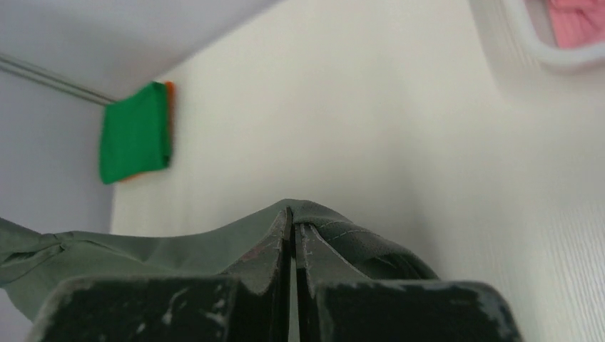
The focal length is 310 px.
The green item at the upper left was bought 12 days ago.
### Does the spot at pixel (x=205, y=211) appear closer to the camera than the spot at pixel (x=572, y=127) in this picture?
nope

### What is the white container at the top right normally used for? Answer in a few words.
Holding or storing things

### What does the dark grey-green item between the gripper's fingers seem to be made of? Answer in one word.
Fabric

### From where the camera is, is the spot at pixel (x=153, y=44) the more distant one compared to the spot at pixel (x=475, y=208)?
yep

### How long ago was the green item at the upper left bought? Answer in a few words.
12 days ago

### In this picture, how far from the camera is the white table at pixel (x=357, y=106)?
18.5 inches

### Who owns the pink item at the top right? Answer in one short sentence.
I can't tell from the photo who owns it.

